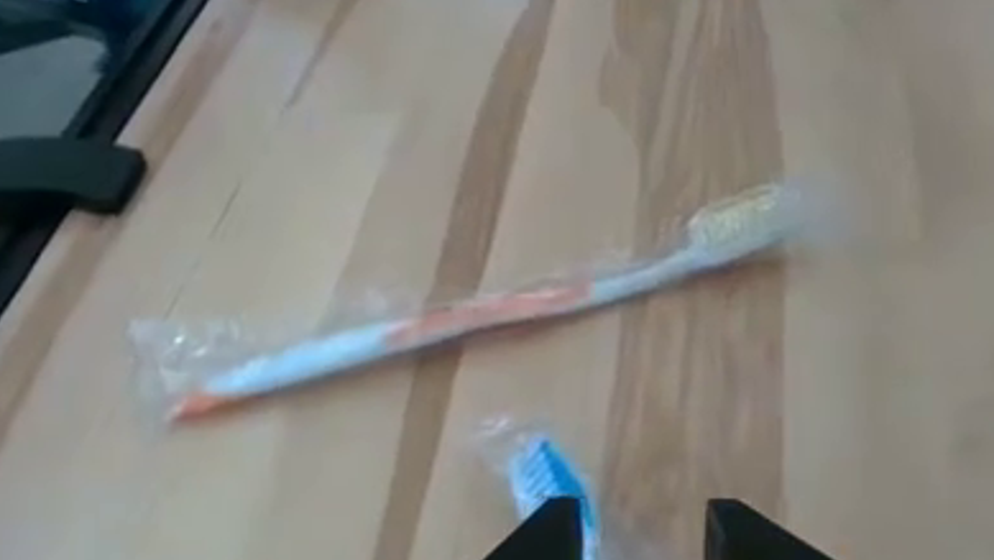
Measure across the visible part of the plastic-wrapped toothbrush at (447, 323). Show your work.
Actual span: about 19.7 cm
Endpoints: (167, 416), (801, 207)
Apparent span = sqrt((801 - 167)^2 + (416 - 207)^2) = 668 px
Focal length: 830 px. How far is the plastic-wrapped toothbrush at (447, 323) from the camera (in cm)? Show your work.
Distance = focal length * actual span / apparent span = 830 * 19.7 / 668 = 24.5 cm
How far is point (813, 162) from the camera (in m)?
0.28
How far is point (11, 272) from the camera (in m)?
0.26
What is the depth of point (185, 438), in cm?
22.3
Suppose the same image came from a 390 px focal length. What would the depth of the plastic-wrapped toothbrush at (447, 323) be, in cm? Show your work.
Distance = focal length * actual span / apparent span = 390 * 19.7 / 668 = 11.5 cm
